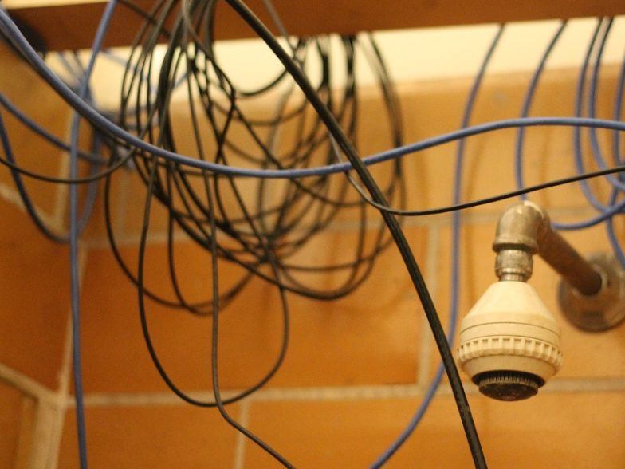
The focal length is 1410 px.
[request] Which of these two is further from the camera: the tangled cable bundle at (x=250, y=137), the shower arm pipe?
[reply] The tangled cable bundle is further away.
